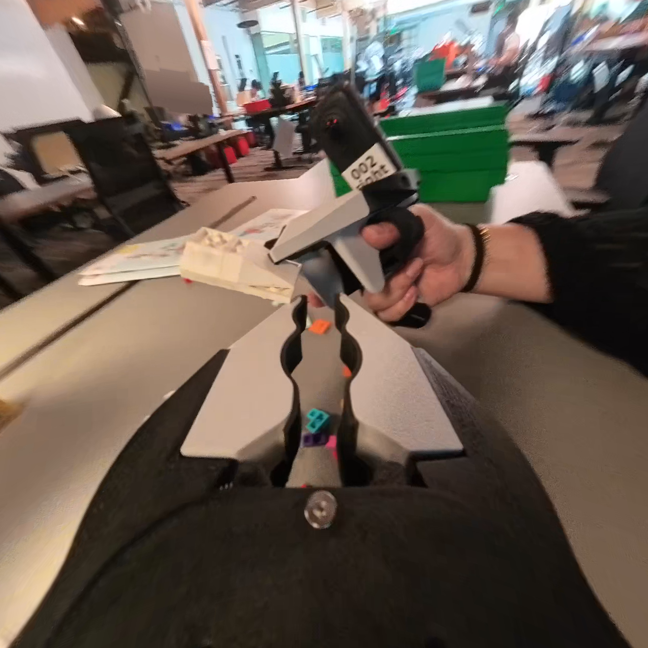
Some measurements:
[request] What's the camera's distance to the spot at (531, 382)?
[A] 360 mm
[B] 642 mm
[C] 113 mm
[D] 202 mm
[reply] D
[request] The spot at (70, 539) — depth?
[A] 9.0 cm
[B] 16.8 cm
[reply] B
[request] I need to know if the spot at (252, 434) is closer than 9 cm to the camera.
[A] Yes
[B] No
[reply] A
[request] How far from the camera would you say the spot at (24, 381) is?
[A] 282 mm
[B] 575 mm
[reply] A
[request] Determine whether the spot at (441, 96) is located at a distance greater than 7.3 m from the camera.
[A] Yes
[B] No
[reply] B
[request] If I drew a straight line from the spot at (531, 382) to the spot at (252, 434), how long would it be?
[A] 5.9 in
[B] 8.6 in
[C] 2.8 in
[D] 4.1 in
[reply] B
